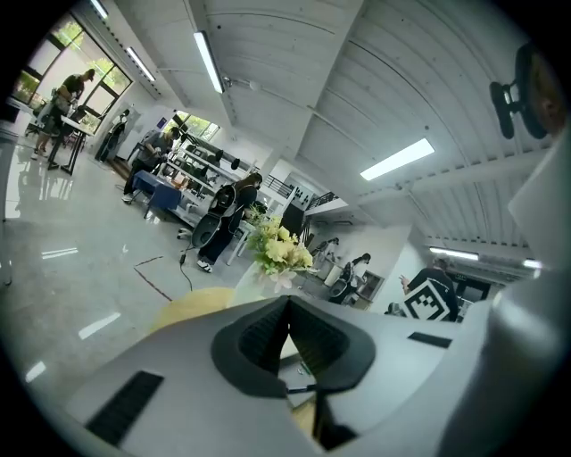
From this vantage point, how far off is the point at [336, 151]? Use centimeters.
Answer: Roughly 232.3 cm from the viewpoint.
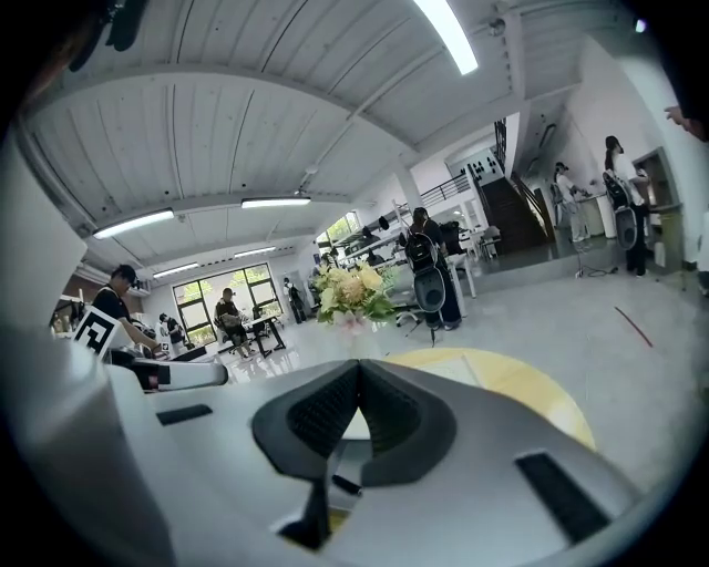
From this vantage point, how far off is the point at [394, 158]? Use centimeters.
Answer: Roughly 277.3 cm from the viewpoint.
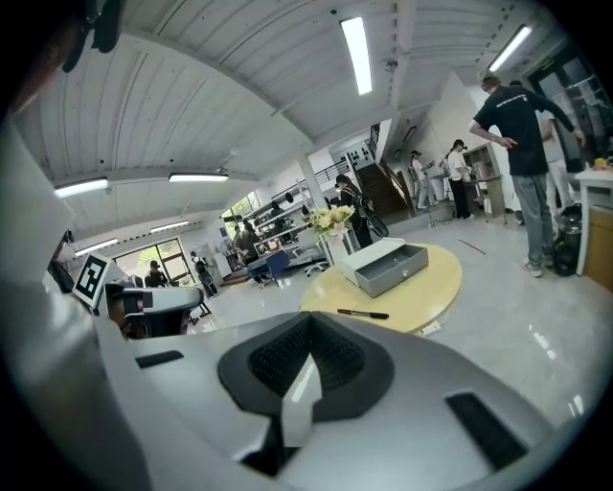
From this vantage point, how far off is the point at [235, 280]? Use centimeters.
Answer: Roughly 463.4 cm from the viewpoint.
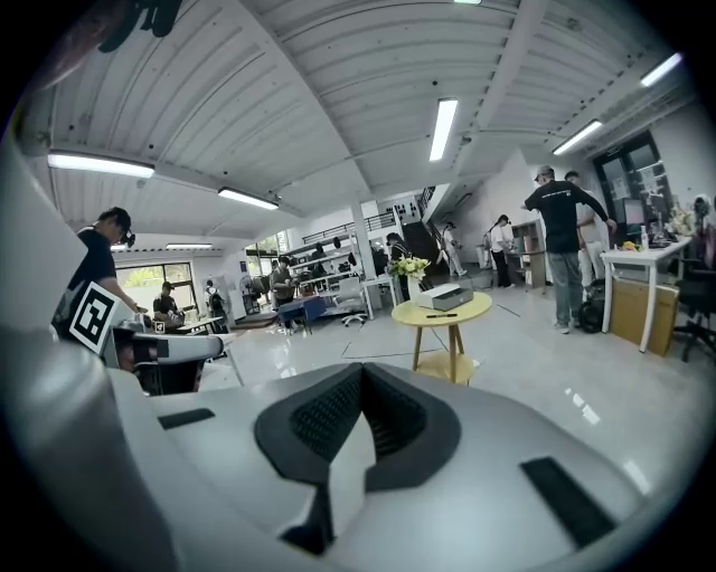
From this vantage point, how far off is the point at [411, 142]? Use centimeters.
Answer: Roughly 217.1 cm from the viewpoint.
